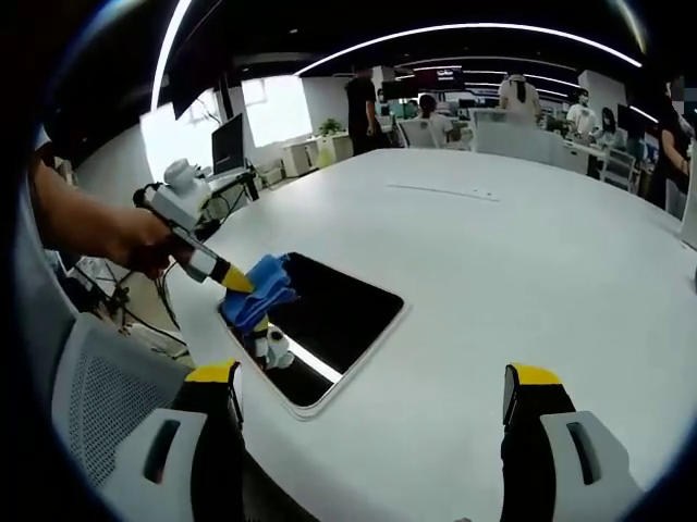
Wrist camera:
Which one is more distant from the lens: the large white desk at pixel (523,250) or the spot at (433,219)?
spot at (433,219)
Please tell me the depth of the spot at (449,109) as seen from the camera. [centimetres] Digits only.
263.5
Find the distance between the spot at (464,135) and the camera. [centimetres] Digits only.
202.2
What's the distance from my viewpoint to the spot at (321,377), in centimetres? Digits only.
18.9
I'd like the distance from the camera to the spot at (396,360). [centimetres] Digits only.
19.4
